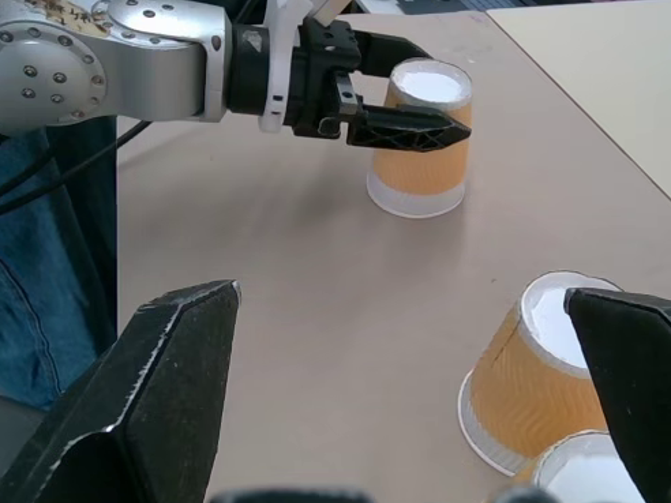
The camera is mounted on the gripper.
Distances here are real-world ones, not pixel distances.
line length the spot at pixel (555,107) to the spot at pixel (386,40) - 201 millimetres
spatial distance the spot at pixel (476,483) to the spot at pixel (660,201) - 280 millimetres
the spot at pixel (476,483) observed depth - 241 millimetres
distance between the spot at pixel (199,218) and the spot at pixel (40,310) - 423 millimetres
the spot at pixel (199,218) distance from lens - 360 millimetres
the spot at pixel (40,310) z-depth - 671 millimetres
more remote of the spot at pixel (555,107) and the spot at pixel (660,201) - The spot at pixel (555,107)
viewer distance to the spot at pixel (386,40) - 379 millimetres
